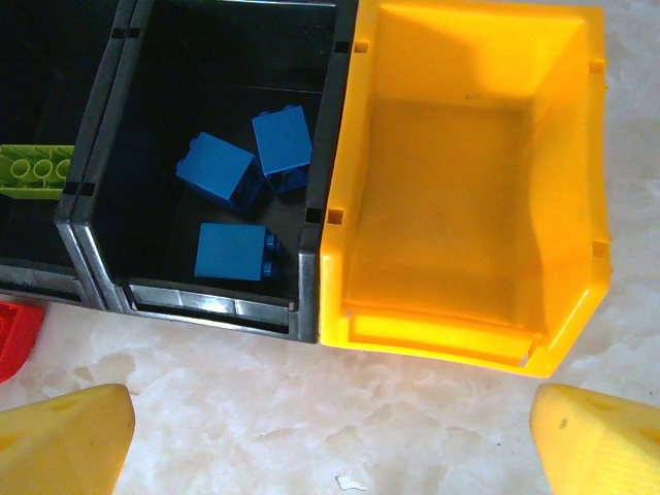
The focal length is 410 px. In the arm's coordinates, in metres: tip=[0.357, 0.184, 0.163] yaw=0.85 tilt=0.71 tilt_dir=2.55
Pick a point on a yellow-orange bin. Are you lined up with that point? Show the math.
Yellow-orange bin: at (578, 155)
Spot straight below the gripper: (359, 375)
Error right in the image ≈ 0.106 m
Error up in the image ≈ 0.099 m
Image right, in the arm's axes = (cos(yaw), sin(yaw)) = (cos(0.85), sin(0.85)) = (0.660, 0.751)
Image up, in the arm's axes = (-sin(yaw), cos(yaw)) = (-0.751, 0.660)
Move = error right · image right + error up · image up = 0.106 · (0.660, 0.751) + 0.099 · (-0.751, 0.660) = (-0.004, 0.145) m
Goal = tip + move = (0.357, 0.184) + (-0.004, 0.145) = (0.353, 0.329) m
Distance to move = √((-0.004)² + 0.145²) = 0.145 m
Lined up (within 0.02 m)? 0.145 ≥ 0.02, so no
